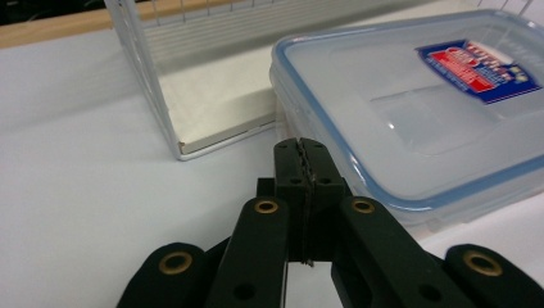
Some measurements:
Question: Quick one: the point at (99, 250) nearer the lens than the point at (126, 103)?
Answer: Yes.

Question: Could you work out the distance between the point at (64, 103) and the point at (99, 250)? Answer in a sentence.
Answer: Taking depth into account, the point at (64, 103) and the point at (99, 250) are 13.4 cm apart.

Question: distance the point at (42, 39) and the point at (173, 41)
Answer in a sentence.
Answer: The point at (173, 41) lies at a distance from the point at (42, 39) of about 14.9 cm.

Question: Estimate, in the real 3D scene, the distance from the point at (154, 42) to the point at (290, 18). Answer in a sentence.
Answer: The direct distance between the point at (154, 42) and the point at (290, 18) works out to 13.6 cm.

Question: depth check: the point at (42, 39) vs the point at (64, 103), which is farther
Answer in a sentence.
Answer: Between the point at (64, 103) and the point at (42, 39), the one that lies farther from the camera is the point at (42, 39).

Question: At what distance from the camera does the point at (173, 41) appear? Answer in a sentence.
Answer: The point at (173, 41) sits 25.0 cm from the camera.

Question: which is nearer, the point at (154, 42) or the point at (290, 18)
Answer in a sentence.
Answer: Measured from the camera, the closer of the point at (154, 42) and the point at (290, 18) is the point at (154, 42).

